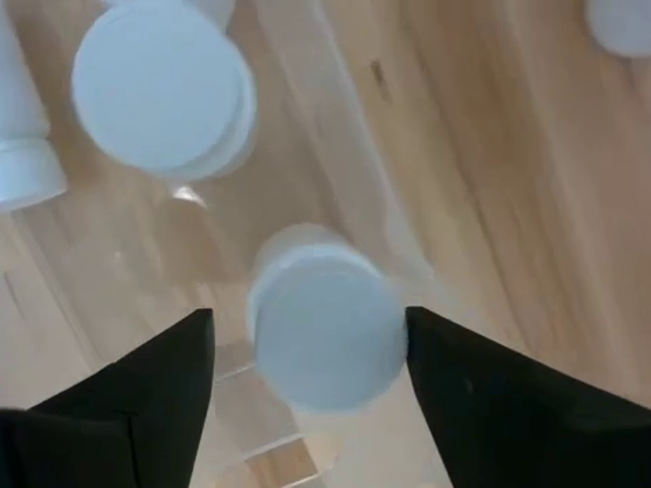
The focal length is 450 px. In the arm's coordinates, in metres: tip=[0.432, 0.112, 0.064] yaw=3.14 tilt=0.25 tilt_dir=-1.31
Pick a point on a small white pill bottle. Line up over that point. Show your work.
Small white pill bottle: pixel (326, 329)
Going straight down, the gripper lands at: (314, 328)
Error right in the picture ~ 0.003 m
Error up in the picture ~ 0.002 m
Picture right, in the arm's axes = (cos(yaw), sin(yaw)) = (cos(3.14), sin(3.14)) = (-1.000, 0.002)
Picture up, in the arm's axes = (-sin(yaw), cos(yaw)) = (-0.002, -1.000)
Move = error right * picture right + error up * picture up = 0.003 * (-1.000, 0.002) + 0.002 * (-0.002, -1.000) = (-0.003, -0.002) m
Target = tip + move = (0.432, 0.112) + (-0.003, -0.002) = (0.429, 0.110) m
Distance to move = sqrt((-0.003)**2 + (-0.002)**2) = 0.004 m
Lined up to begin with (within 0.02 m)? 0.004 < 0.02, so yes
